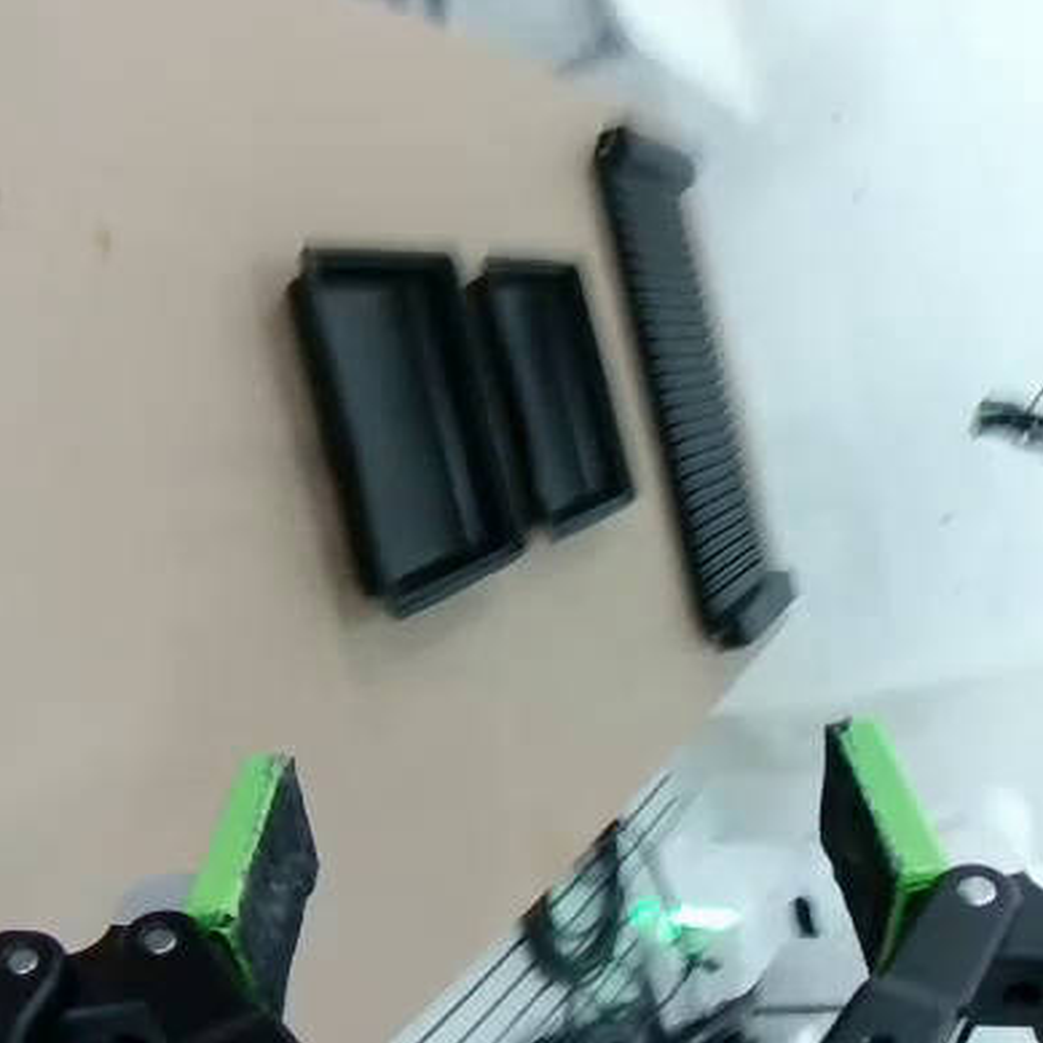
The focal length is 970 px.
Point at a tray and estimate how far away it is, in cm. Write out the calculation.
Pixel: (384, 325)
Endpoints: (363, 250), (450, 593)
Size in pixels = sqrt((450 - 363)**2 + (593 - 250)**2) = 354 px
Physical size ~ 19.0 cm
Distance from the camera = focal length * physical size / size in pixels = 970 * 19.0 / 354 = 52.1 cm
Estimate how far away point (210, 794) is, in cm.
37.3
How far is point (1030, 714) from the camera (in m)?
1.837
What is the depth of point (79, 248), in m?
0.368
